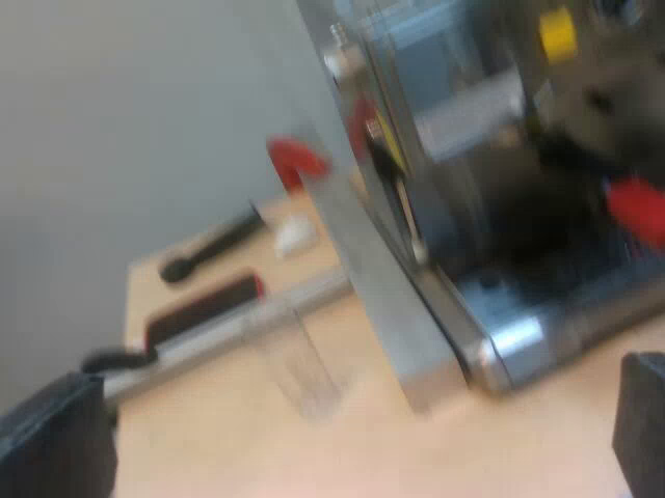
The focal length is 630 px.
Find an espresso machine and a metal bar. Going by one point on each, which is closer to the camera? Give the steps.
Espresso machine: pixel (495, 116), depth ≈ 39.2 cm
Metal bar: pixel (253, 321), depth ≈ 53.6 cm
Depths: 39.2 < 53.6
Closer: espresso machine
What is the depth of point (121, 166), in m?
1.16
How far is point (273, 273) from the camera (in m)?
0.77
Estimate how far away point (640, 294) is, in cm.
49.3
